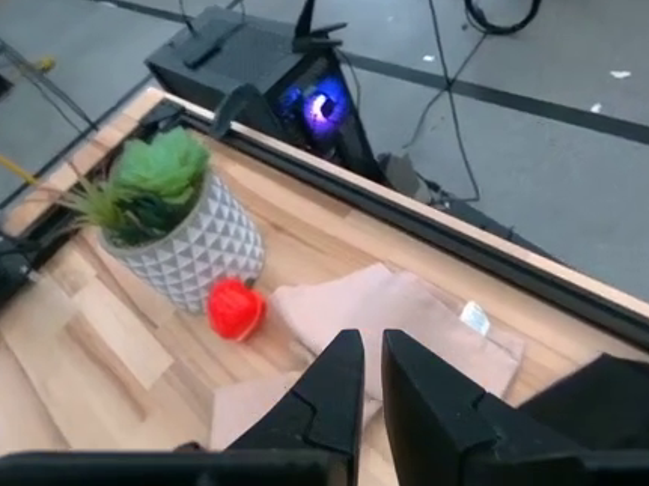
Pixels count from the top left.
> Would going 20 cm forward take the gripper's fingertips beyond the potted plant?
No
> Which side should the gripper move toward to increase its distance from the red fruit at pixel (235, 309)?
Right
> Tell me: which way should the gripper move sideways to line up with the potted plant, left or right?
Left
> in the picture, is the red fruit at pixel (235, 309) down or up relative to the potted plant?
Down
> Would 26 cm of travel straight ahead put the fingertips short of the red fruit at pixel (235, 309)?
Yes
